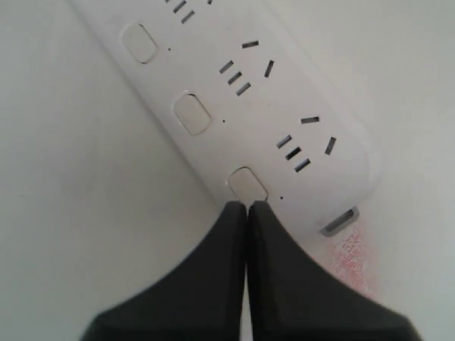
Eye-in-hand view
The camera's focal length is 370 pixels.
Tell me the horizontal and vertical moves to align the end effector with the power strip at 262,126.
Answer: The move is 0.7 cm right and 2.4 cm up.
Please report the distance between the fingertips and the switch at 139,42.
Answer: Around 10.8 cm, I'd say.
